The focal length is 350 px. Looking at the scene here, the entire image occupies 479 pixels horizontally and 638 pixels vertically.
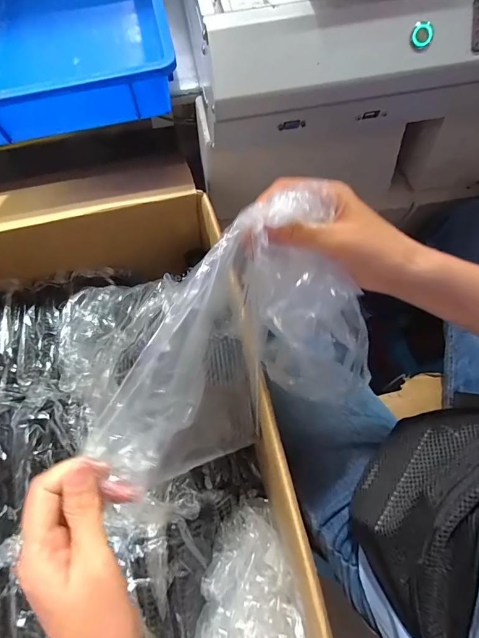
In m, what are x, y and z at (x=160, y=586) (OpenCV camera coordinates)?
(-0.104, 0.322, 0.460)

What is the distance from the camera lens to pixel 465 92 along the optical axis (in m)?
0.37

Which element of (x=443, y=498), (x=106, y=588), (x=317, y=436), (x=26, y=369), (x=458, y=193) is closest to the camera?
(x=106, y=588)

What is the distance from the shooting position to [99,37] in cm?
48.2

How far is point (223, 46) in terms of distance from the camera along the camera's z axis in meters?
0.28

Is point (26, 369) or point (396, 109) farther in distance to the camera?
point (26, 369)

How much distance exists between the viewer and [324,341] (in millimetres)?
302

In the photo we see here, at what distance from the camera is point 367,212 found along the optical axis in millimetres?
275

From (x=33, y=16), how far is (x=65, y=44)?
93mm

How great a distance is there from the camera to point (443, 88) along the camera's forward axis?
1.160ft

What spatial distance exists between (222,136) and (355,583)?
53.1 cm

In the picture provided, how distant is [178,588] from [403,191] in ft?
2.35

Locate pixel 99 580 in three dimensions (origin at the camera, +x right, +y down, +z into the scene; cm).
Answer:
(-8.6, 15.3, 21.8)

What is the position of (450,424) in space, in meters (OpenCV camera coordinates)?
(0.224, 0.108, 0.420)

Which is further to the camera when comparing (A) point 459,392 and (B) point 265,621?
(A) point 459,392

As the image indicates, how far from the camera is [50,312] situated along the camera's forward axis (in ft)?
1.84

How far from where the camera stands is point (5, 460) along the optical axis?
19.61 inches

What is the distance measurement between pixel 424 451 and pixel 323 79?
385 millimetres

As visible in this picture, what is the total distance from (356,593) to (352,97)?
0.55 meters

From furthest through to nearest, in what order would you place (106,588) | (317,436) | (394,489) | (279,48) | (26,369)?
(26,369), (317,436), (394,489), (279,48), (106,588)

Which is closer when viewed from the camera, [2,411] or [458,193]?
[2,411]

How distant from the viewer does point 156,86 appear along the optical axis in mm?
383

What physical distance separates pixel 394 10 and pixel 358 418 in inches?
18.11
